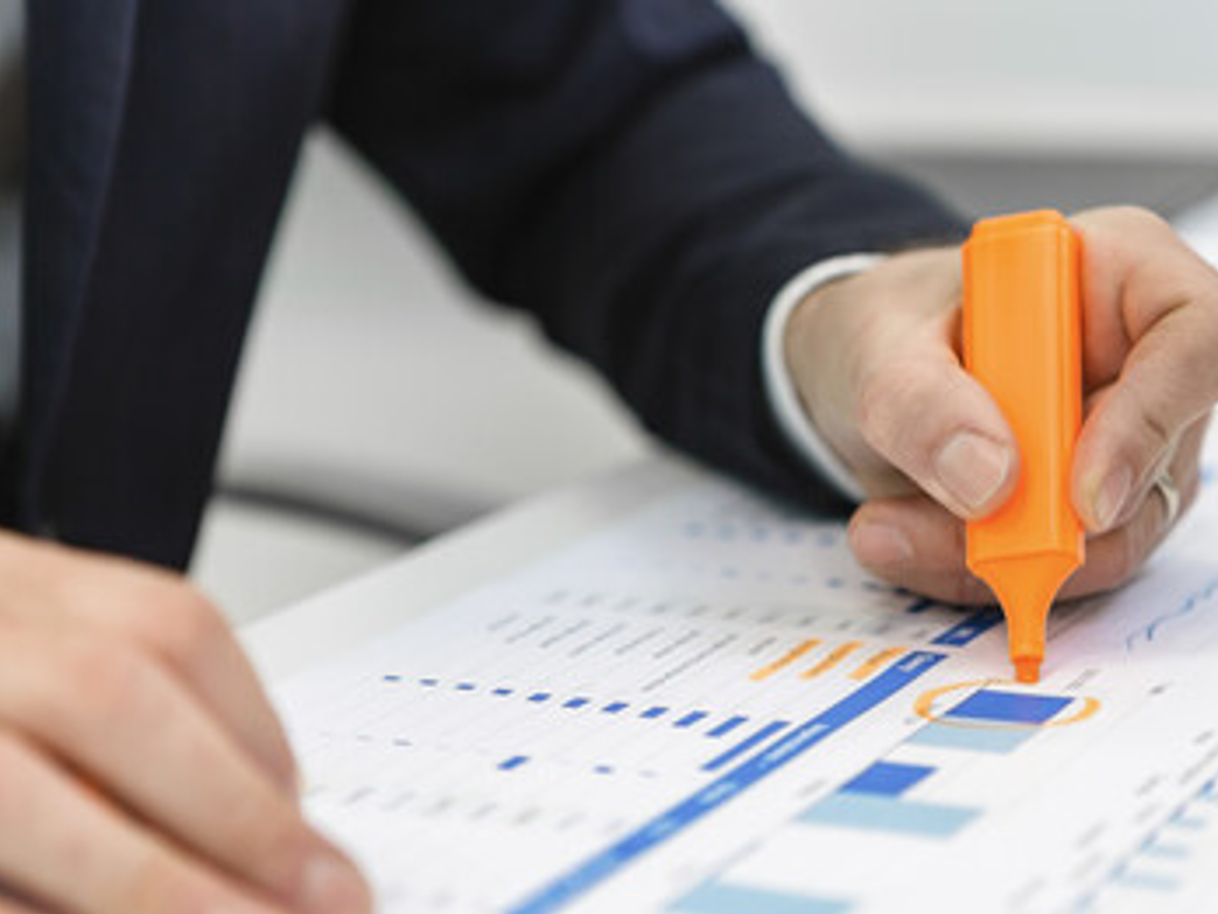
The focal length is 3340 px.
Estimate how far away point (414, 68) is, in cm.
106.6
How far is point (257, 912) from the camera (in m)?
0.592
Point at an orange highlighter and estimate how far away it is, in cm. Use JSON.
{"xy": [1034, 411], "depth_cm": 72.8}
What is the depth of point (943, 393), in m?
0.736
